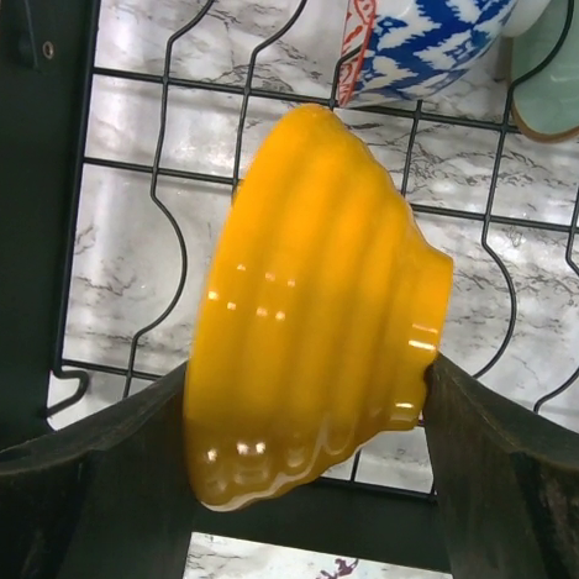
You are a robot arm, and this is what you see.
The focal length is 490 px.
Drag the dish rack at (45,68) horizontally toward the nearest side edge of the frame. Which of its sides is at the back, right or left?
Right

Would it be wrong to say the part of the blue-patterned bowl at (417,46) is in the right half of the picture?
No

